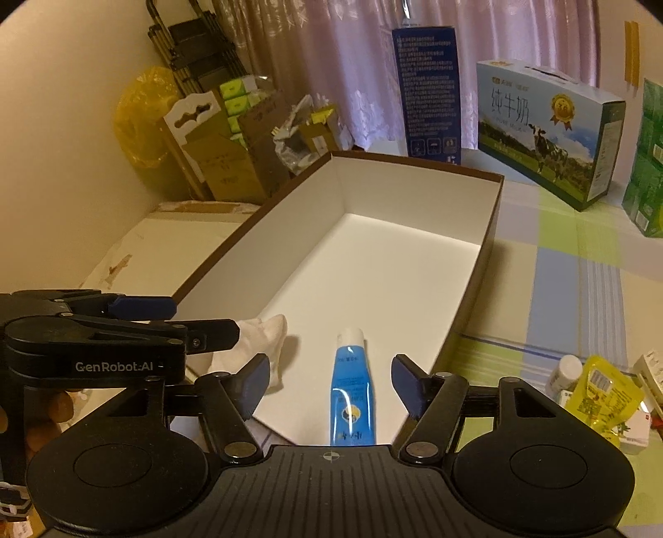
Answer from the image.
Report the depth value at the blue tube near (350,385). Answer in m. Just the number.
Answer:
0.291
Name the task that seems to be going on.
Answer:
Picking up or placing items in an open box
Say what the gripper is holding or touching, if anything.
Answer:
The gripper doesn't appear to be holding anything; its jaws are open.
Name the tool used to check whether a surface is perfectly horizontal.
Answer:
A spirit level
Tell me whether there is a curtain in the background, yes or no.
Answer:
Yes, a shiny curtain hangs in the background.
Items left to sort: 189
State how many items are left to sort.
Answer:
There are 189 items left to sort.
